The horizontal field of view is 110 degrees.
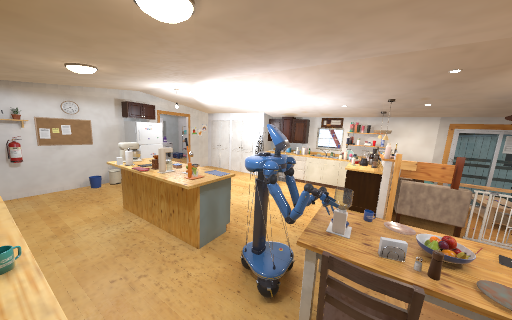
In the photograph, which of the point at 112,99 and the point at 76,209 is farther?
the point at 112,99

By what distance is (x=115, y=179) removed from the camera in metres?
4.800

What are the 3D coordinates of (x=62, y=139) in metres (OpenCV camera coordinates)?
(-4.360, -0.462, 4.089)

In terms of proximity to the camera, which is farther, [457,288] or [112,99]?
[112,99]

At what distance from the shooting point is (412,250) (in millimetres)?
1335

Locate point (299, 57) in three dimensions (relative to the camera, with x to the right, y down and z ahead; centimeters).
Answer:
(54.3, -127.9, 226.4)

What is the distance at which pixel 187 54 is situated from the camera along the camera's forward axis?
81.75 inches

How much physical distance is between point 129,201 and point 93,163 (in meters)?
2.355

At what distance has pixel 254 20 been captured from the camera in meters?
1.332

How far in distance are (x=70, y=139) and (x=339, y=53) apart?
571.6 cm

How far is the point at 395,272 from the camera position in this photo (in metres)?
1.107

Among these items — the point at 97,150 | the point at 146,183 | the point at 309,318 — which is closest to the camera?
the point at 309,318

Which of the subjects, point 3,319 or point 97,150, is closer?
point 3,319

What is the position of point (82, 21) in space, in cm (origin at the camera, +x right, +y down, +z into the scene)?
(-124.8, -99.6, 130.5)

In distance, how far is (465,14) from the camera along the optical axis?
129.7cm

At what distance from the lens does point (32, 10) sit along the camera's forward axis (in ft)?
3.801

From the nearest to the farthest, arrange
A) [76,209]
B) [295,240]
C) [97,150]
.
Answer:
[295,240] → [76,209] → [97,150]

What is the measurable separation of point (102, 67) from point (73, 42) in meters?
1.059

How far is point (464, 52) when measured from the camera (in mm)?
2022

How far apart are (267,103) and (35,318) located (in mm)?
5015

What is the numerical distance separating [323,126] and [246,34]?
192.60 inches

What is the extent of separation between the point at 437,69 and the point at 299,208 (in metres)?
2.793

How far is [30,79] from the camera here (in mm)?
3349
